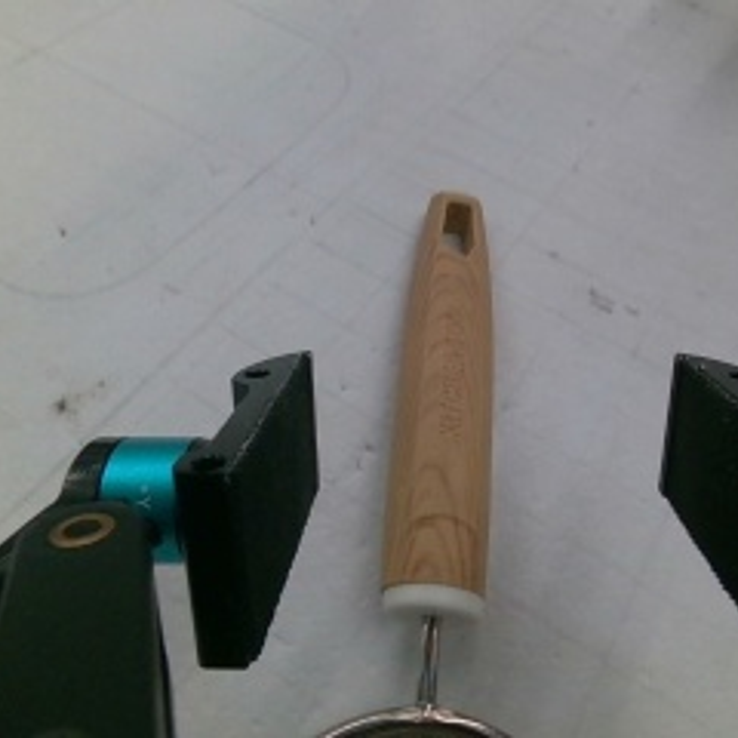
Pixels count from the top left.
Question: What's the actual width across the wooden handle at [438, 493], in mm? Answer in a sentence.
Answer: To fit around the wooden handle at [438, 493], the fingers should spread 21 mm.

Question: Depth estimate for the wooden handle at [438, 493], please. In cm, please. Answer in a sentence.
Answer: The range from the camera to the wooden handle at [438, 493] is 13.4 cm.

